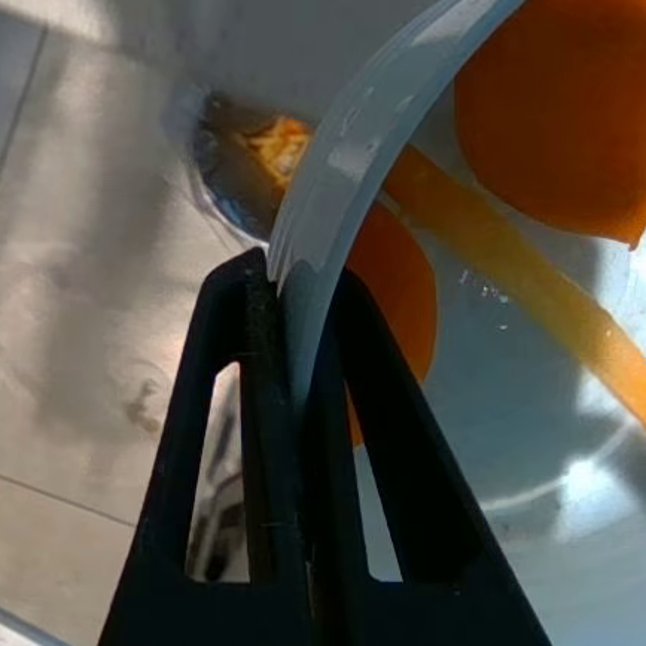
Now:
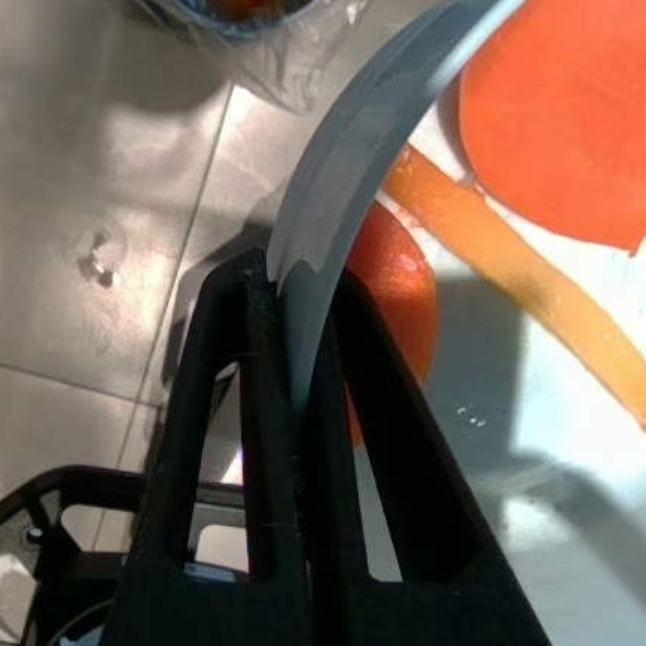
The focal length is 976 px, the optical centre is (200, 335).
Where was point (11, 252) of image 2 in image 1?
[65, 392]
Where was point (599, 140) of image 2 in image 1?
moved
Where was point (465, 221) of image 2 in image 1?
moved
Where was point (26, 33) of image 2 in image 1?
[95, 200]
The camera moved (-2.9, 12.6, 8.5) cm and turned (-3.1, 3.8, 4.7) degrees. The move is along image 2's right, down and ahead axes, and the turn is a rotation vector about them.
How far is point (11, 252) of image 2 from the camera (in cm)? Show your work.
Match in image 1: (65, 392)
Lens distortion: small
Corrected for the turn = (65, 392) rotated by (3.1, -3.8, -4.7) degrees = (2, 353)
Parallax in y = 353 - 252 = 101 px
Pixels from centre = 353 - 335 = 18 px
Depth = (focal length × move down - pixels from centre × move ahead) / parallax = (976 × 12.6 - 18 × 8.5) / 101 = (12297.6 - 153) / 101 = 12144.6 / 101 = 120.2 cm
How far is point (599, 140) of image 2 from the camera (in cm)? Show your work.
Match in image 1: it moved, so can't triangulate
Depth ≈ 13.0 cm
